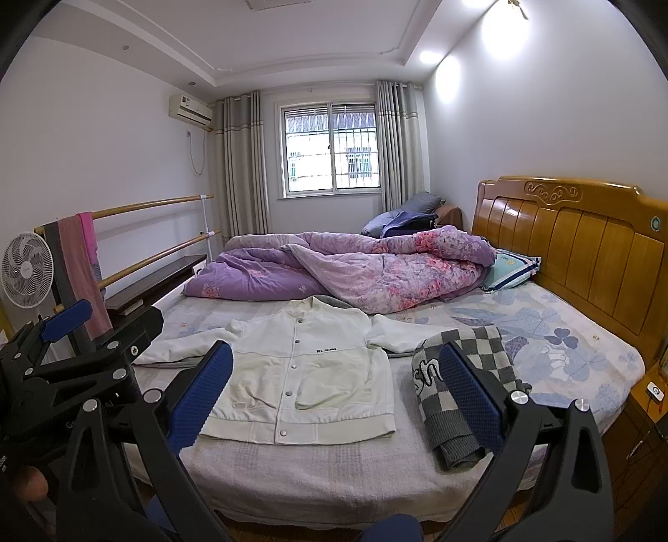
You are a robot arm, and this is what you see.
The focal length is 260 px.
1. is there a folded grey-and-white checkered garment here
yes
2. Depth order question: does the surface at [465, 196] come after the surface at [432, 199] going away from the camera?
no
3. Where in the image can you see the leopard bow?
no leopard bow in this image
